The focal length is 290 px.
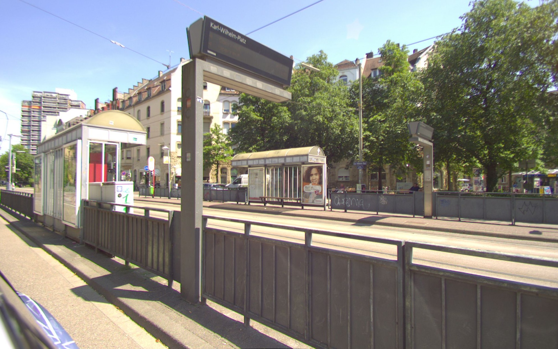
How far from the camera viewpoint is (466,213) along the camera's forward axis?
9.69 m

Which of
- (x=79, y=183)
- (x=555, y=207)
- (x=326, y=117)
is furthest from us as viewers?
(x=326, y=117)

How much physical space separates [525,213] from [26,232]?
14499mm

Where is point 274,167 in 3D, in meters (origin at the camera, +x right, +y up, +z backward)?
(0.00, 0.34, -15.56)

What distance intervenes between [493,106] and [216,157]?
3193 centimetres

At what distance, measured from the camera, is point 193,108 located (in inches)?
126

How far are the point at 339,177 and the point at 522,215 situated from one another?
3648cm

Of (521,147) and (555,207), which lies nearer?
(555,207)

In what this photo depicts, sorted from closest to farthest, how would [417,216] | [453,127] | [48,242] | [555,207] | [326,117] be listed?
[48,242] → [555,207] → [417,216] → [453,127] → [326,117]

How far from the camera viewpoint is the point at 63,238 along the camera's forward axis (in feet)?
23.6

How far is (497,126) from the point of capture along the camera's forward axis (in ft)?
54.9

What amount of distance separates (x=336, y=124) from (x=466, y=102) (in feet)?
28.6

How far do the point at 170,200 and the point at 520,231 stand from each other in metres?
21.3

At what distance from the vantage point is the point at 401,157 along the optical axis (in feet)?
87.9

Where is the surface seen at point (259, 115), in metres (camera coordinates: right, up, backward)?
(-1.56, 5.67, -29.25)

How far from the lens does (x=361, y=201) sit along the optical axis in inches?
479

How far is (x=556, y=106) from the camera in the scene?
43.1ft

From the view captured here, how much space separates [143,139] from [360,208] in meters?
8.82

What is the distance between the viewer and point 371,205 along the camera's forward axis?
39.0ft

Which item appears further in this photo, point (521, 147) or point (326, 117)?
point (326, 117)

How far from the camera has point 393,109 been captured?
819 inches

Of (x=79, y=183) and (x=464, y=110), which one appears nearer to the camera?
(x=79, y=183)

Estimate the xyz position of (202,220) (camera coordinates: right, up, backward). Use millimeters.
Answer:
(-2812, -1782, -11238)
